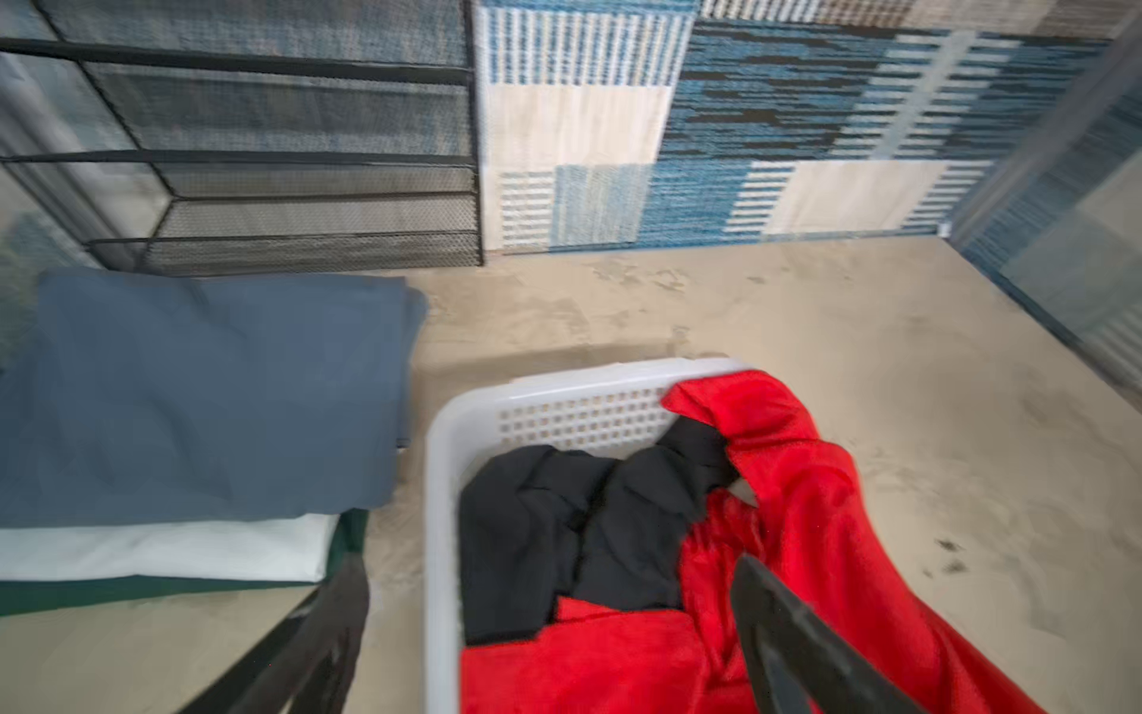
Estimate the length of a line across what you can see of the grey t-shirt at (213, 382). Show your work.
Real size ≈ 19.5 cm
Edges: (213, 278), (213, 520)
Size in pixels = 520 - 278 = 242 px
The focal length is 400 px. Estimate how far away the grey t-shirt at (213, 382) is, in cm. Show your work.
Depth = focal length * real size / size in pixels = 400 * 19.5 / 242 = 32.2 cm
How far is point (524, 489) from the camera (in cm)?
27.2
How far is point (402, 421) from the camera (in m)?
0.336
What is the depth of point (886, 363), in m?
0.478
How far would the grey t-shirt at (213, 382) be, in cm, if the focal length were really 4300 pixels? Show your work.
Depth = focal length * real size / size in pixels = 4300 * 19.5 / 242 = 346.5 cm
